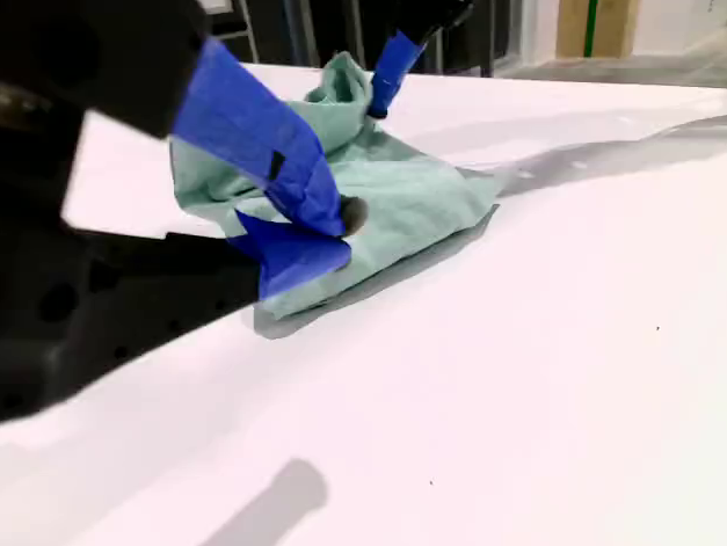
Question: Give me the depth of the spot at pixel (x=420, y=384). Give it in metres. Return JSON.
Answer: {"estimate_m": 0.162}

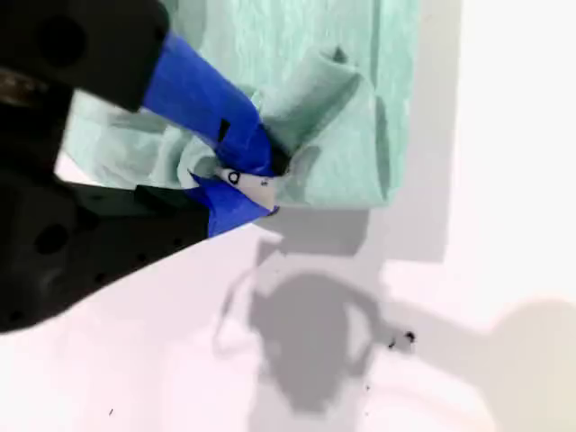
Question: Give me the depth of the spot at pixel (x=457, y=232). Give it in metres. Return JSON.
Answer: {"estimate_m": 0.110}

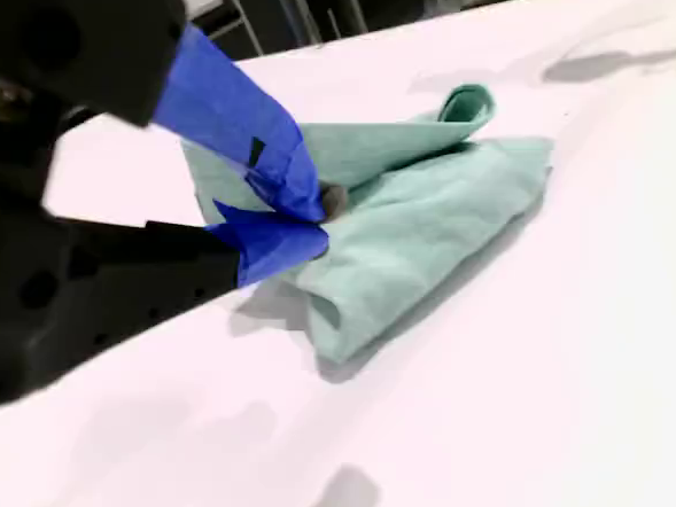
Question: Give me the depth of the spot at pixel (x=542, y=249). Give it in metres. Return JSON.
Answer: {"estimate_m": 0.200}

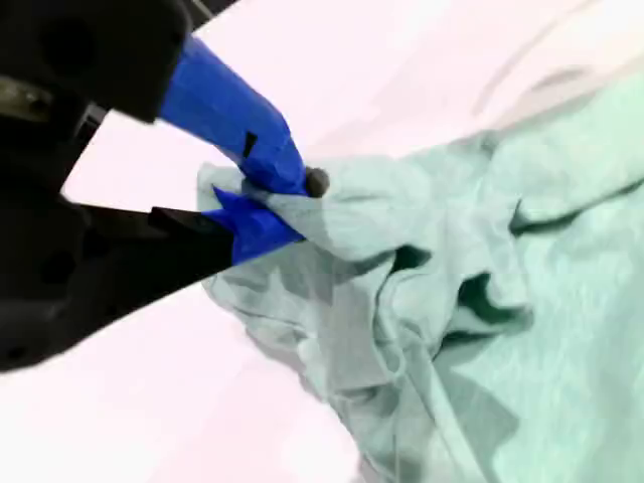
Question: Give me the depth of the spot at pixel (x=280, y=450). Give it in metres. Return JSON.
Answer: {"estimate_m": 0.168}

